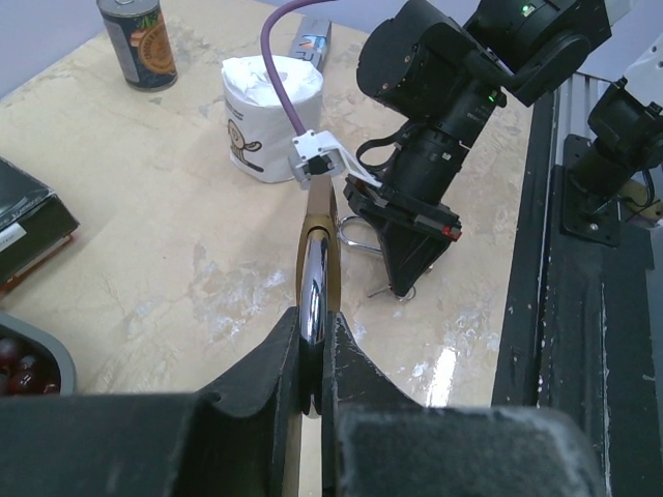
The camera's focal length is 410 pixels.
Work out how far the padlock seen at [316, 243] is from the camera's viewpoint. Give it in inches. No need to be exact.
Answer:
About 5 inches.
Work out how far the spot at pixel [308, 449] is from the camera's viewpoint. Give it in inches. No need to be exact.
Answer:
About 13 inches.
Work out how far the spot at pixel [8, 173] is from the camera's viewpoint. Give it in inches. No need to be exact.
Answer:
About 15 inches.
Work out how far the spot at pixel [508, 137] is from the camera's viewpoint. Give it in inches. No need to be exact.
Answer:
About 24 inches.
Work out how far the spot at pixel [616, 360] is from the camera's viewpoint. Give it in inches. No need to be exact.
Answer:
About 16 inches.
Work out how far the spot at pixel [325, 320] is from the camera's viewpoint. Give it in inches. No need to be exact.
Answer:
About 5 inches.
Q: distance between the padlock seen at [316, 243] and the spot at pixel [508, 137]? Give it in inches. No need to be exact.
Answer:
About 22 inches.
